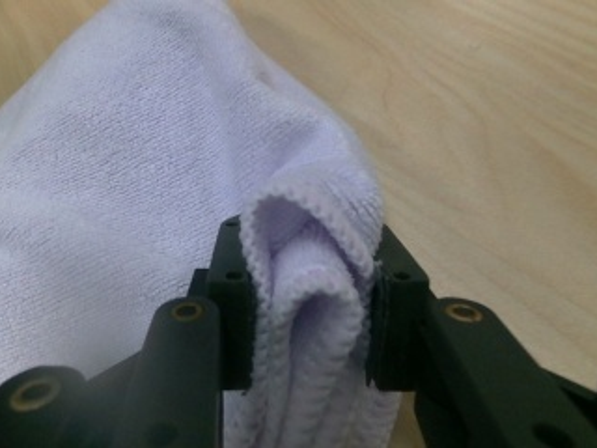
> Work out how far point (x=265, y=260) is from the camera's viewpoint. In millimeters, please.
It's about 85 millimeters away.
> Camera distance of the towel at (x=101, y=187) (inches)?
The camera is 5.0 inches from the towel at (x=101, y=187).
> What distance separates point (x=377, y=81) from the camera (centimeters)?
It's about 14.9 centimeters away.
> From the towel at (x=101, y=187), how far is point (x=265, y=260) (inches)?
My estimate is 2.9 inches.
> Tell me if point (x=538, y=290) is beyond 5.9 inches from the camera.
No
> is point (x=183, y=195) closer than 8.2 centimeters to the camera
No
